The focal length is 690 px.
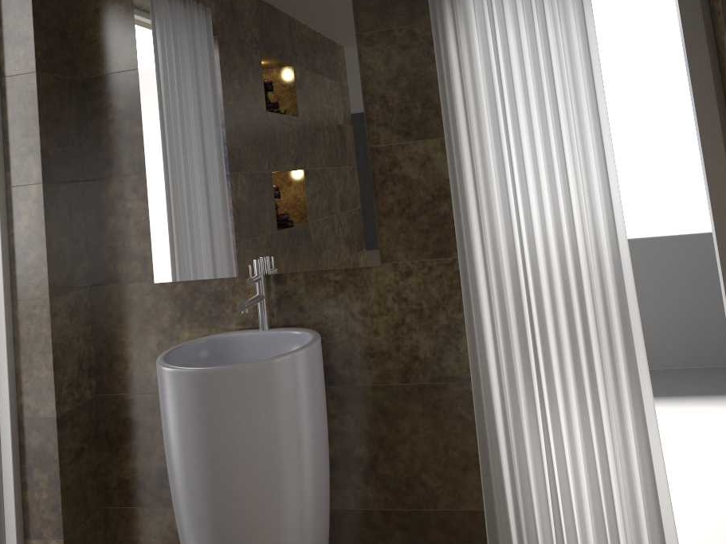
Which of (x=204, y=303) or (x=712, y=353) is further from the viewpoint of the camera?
(x=712, y=353)

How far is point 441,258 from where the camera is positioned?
2109 mm

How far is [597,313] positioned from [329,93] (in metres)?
1.01

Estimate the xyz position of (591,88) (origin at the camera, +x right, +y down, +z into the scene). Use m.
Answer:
(0.65, -0.51, 1.89)

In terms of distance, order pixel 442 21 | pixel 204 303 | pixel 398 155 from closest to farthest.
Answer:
pixel 442 21 → pixel 398 155 → pixel 204 303

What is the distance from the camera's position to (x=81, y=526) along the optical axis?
7.87 ft

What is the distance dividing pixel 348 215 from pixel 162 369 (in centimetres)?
68

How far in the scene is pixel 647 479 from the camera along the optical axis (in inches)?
79.3

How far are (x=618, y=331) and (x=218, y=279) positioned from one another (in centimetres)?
121

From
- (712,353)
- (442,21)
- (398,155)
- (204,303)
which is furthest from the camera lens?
(712,353)

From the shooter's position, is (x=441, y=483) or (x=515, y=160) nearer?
(x=515, y=160)

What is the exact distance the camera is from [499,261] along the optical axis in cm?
202

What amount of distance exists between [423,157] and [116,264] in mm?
1102

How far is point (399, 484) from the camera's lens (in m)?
2.25

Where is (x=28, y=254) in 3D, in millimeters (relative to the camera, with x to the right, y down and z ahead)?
(-1054, -56, 2217)

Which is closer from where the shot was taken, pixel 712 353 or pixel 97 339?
pixel 97 339

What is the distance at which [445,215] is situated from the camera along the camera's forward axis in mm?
2084

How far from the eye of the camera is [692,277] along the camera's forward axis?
436cm

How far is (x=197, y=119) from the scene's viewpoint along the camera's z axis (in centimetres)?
222

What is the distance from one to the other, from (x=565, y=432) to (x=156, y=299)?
132 cm

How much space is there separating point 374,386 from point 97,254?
1.03 metres

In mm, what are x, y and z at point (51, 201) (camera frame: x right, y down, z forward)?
(-998, -223, 2214)

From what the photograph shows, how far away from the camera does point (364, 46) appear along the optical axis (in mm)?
2059
